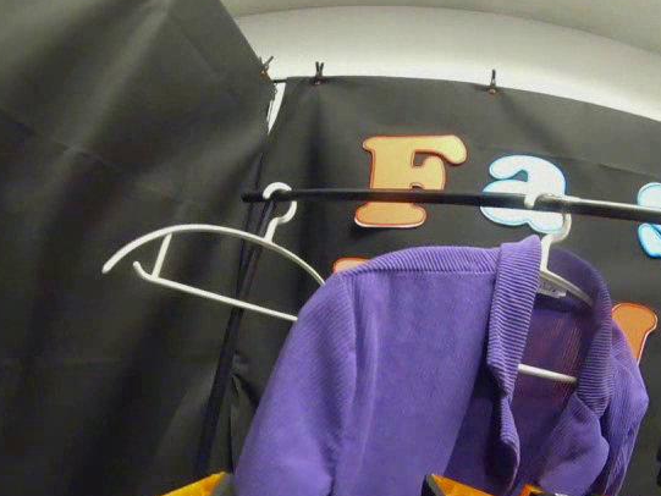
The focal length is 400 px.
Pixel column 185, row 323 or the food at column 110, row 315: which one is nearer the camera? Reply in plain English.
I can't find the food in this picture.
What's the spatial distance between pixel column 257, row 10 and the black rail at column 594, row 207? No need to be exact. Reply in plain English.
My estimate is 2445 mm.
